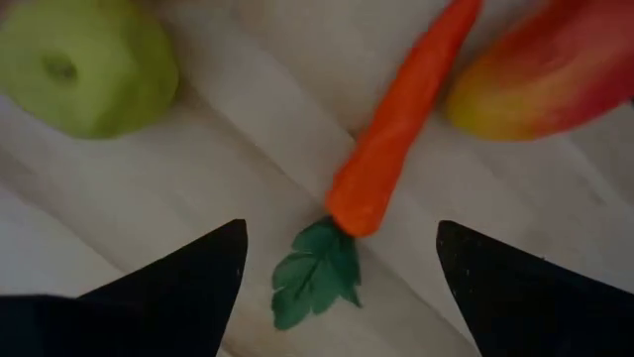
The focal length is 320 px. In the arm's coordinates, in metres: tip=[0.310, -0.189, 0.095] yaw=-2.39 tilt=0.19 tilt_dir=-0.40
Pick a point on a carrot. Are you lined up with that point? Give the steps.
Carrot: pixel (397, 129)
Going straight down, the gripper lands at: (347, 195)
Error right in the picture ≈ 0.026 m
Error up in the picture ≈ 0.036 m
Picture right, in the arm's axes = (cos(yaw), sin(yaw)) = (cos(-2.39), sin(-2.39)) = (-0.731, -0.683)
Picture up, in the arm's axes = (-sin(yaw), cos(yaw)) = (0.683, -0.731)
Move = error right × picture right + error up × picture up = 0.026 × (-0.731, -0.683) + 0.036 × (0.683, -0.731) = (0.006, -0.044) m
Target = tip + move = (0.310, -0.189) + (0.006, -0.044) = (0.316, -0.233) m
Length of the move = √(0.006² + (-0.044)²) = 0.044 m
Lined up (within 0.02 m)? 0.044 ≥ 0.02, so no
